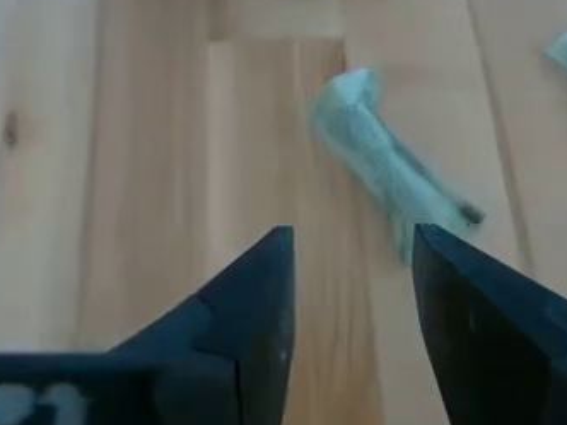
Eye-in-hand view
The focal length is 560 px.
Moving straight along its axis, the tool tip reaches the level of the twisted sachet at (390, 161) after 4.8 cm.
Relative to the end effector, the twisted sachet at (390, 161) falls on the right.
